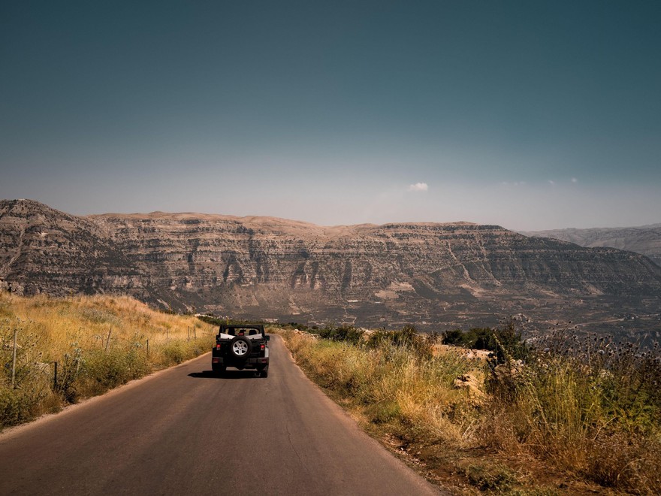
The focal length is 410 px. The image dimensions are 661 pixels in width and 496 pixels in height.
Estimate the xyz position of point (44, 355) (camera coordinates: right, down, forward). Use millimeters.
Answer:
(-8633, 3243, 12068)

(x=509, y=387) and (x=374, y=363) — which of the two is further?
(x=374, y=363)

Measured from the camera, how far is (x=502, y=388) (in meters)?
8.31

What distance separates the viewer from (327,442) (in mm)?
7721

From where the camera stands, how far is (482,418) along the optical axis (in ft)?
24.4

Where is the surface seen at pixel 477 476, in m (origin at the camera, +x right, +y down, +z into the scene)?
(2.02, 3.16, 5.72)

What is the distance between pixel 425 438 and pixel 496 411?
4.56ft

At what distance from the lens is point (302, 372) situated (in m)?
21.2

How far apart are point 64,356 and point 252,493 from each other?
9.99 m

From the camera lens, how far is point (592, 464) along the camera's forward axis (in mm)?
5458

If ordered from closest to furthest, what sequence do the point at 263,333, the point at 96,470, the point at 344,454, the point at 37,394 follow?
1. the point at 96,470
2. the point at 344,454
3. the point at 37,394
4. the point at 263,333

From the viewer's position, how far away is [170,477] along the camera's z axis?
5357 mm

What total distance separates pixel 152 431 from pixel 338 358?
37.9 feet

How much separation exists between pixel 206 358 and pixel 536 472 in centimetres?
2459

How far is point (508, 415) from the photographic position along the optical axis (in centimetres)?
723

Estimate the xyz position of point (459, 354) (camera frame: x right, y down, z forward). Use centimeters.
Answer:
(392, 326, 1264)

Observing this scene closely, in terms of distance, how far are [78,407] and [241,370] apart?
9.48 meters

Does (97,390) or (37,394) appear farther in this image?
(97,390)

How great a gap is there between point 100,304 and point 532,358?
4170 centimetres

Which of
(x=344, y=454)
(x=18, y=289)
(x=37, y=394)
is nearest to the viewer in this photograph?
(x=344, y=454)

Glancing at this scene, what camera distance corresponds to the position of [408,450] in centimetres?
757

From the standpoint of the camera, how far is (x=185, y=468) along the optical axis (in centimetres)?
572

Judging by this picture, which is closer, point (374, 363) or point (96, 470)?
point (96, 470)
